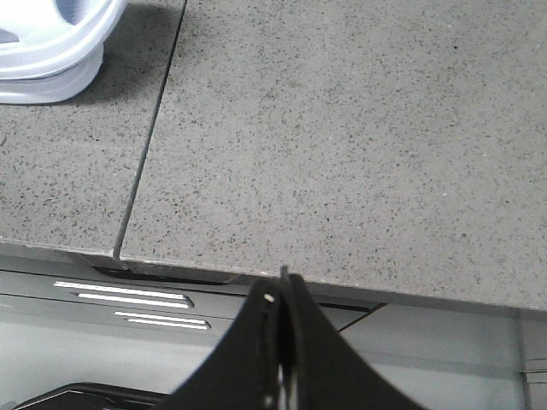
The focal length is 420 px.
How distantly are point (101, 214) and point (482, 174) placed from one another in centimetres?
27.5

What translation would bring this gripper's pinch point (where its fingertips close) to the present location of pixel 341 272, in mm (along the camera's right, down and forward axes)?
(44, 20, 162)

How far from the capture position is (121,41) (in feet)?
1.156

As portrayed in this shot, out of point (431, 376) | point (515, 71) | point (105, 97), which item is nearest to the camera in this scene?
point (105, 97)

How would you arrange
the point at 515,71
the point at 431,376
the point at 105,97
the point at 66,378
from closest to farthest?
the point at 105,97 → the point at 515,71 → the point at 431,376 → the point at 66,378

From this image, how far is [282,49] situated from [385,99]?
9.6 cm

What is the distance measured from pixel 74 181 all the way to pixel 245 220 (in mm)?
124

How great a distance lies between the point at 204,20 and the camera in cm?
36.5

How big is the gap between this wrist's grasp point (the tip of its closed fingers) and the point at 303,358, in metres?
0.042

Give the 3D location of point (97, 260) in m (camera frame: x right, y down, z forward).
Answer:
(-0.118, 0.044, 0.288)

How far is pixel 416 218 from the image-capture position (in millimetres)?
297

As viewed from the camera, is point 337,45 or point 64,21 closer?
point 64,21

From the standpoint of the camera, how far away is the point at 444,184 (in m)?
0.309

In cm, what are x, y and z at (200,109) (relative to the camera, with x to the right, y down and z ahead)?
(-5.5, -6.6, 32.8)

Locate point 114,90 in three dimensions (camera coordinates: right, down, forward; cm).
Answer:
(-12.3, -8.2, 33.2)

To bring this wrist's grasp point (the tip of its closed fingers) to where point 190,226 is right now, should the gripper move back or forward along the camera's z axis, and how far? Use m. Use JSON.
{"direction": "forward", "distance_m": 0.172}

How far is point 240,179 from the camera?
304mm

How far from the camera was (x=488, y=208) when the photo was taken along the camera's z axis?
11.87 inches

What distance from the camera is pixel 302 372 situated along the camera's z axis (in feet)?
0.230

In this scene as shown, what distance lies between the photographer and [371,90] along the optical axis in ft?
1.119

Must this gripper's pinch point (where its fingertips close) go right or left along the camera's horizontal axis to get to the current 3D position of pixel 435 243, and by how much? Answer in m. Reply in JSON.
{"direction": "right", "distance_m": 0.110}

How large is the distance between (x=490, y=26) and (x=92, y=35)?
0.328m

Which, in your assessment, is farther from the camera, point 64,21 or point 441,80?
point 441,80

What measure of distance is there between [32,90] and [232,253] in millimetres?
187

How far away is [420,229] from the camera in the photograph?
0.293 metres

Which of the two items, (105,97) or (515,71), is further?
(515,71)

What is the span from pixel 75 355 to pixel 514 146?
1.142 m
